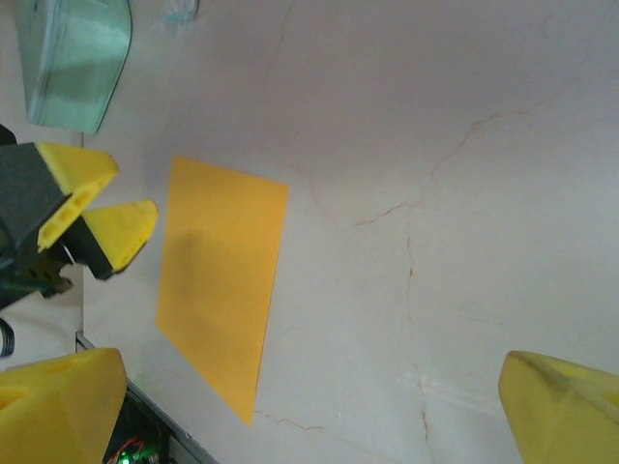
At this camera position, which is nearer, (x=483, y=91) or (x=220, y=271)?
(x=483, y=91)

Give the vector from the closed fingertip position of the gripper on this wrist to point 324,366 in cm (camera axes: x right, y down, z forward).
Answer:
(0.9, 5.2, 14.7)

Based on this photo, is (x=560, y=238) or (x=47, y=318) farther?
(x=47, y=318)

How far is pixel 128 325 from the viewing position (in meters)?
0.508

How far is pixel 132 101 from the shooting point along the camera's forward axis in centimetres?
48.7

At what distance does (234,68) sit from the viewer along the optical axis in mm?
314

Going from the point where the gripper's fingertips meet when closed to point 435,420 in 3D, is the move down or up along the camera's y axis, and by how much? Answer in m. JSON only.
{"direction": "down", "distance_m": 0.059}

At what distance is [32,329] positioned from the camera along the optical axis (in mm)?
664

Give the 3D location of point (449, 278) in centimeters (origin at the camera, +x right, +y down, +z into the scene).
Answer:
(6.7, 2.2, 18.0)

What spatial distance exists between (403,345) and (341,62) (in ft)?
0.549

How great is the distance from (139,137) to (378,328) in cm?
39.9

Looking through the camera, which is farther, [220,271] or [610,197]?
[220,271]

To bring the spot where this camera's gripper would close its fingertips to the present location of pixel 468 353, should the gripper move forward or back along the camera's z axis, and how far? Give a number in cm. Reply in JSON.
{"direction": "forward", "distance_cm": 8.0}

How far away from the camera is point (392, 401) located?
20.4 centimetres

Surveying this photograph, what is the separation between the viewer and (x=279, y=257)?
27.3cm

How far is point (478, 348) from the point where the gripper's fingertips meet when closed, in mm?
109

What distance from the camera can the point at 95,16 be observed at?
0.461 m

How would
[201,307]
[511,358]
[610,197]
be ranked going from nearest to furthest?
[511,358] < [610,197] < [201,307]

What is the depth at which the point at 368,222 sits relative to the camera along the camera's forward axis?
21.5 centimetres

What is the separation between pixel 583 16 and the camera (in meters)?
0.141

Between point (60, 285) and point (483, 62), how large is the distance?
0.290 m

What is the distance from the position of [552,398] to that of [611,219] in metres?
0.093

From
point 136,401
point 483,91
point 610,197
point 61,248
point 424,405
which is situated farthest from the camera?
point 136,401

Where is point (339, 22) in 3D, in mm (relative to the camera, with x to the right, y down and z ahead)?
(20, -127, 229)

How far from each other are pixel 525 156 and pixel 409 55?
0.264 feet

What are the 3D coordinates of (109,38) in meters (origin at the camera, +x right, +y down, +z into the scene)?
(-0.252, -0.247, 0.479)

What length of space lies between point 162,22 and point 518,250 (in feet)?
1.425
